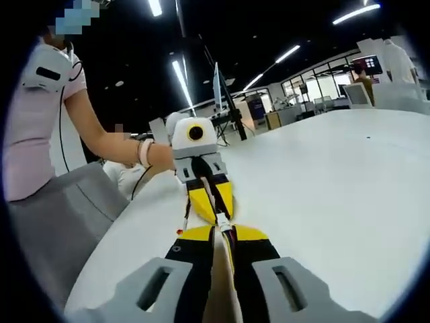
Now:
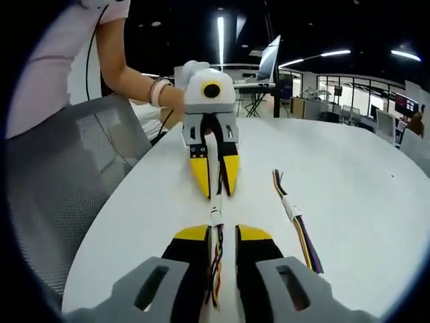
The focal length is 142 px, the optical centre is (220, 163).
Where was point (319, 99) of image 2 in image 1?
[291, 105]
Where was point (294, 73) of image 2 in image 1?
[259, 90]
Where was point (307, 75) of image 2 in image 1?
[272, 87]
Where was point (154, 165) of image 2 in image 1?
[130, 217]
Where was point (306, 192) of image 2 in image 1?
[251, 205]
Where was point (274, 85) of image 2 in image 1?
[226, 111]
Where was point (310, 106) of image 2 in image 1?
[285, 115]
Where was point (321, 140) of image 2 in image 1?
[282, 145]
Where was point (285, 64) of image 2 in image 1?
[249, 85]
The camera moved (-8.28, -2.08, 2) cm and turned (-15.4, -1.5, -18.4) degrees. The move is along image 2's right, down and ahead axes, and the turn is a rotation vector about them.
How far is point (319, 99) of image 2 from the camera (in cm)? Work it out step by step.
In image 1: (291, 105)
Lens distortion: too large to triangulate
Depth by eye ≈ 353.9 cm
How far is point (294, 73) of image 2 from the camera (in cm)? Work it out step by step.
In image 1: (259, 90)
Lens distortion: too large to triangulate
Depth by eye ≈ 436.9 cm
